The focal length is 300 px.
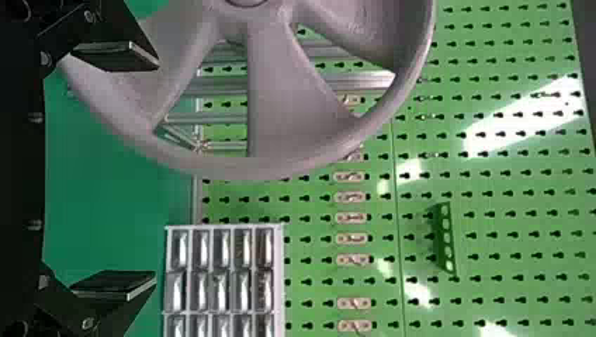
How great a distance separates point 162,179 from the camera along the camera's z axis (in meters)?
0.596

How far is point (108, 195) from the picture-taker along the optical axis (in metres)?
0.435

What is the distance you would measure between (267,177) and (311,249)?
55.3 centimetres

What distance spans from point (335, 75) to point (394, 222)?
0.486 metres

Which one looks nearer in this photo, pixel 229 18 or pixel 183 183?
pixel 229 18

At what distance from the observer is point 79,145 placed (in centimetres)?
38.0

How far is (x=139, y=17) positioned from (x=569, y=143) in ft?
3.250

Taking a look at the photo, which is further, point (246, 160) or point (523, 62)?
point (523, 62)

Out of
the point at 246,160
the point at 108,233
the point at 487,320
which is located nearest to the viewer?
the point at 246,160

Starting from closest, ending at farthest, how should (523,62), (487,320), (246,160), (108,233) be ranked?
(246,160), (108,233), (487,320), (523,62)

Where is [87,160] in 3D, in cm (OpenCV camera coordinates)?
(-27.8, -1.4, 39.4)

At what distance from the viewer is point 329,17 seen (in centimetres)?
23.3

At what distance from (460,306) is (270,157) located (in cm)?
69.7

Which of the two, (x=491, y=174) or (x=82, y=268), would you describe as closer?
(x=82, y=268)

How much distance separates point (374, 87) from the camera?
34.3 centimetres

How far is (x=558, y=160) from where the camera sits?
735 millimetres

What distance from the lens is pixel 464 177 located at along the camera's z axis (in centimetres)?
73.8

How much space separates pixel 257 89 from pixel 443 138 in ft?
2.178

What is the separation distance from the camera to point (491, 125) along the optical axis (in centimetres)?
75.4

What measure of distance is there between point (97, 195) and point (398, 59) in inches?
16.31

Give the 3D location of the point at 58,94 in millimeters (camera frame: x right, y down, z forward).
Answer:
(-281, -89, 349)

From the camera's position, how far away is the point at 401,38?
0.770ft

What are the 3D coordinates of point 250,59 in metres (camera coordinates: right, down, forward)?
(-0.035, -0.081, 0.219)
